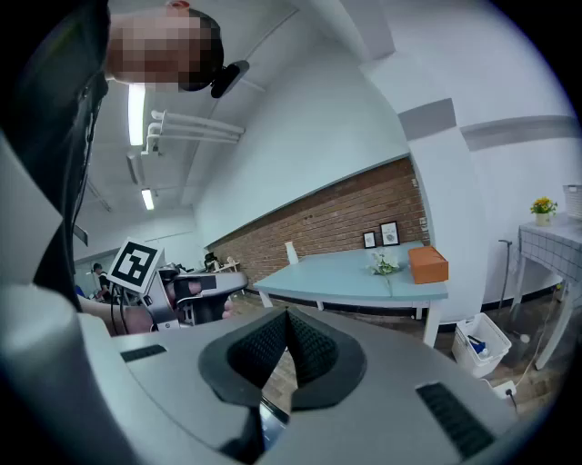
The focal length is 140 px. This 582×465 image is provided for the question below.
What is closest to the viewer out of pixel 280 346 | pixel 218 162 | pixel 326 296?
pixel 280 346

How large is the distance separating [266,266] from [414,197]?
7.015ft

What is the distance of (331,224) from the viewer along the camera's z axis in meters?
1.39

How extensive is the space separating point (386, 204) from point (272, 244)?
156.3 cm

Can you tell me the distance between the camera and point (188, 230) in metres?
3.99

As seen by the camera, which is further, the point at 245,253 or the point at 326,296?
the point at 245,253

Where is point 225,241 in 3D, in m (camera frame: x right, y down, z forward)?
(-1.569, 0.027, 3.212)

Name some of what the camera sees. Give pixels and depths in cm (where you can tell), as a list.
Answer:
- orange box (427, 266)
- brick wall (326, 218): 140.9 cm
- flowers (383, 264): 60.1 cm
- light blue table (336, 272): 86.9 cm
- side table (554, 242)

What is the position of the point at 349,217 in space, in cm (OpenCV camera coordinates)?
(58.4, -21.6, 124.7)

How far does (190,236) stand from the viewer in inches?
157.81

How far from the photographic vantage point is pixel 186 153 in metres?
2.11

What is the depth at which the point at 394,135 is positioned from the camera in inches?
28.36

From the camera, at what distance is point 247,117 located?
1.62m

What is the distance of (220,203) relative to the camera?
8.776ft

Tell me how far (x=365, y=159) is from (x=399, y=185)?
1.175 feet

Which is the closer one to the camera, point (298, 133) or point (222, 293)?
point (222, 293)

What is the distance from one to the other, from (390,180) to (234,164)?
2232mm

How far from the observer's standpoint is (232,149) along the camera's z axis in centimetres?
201.6
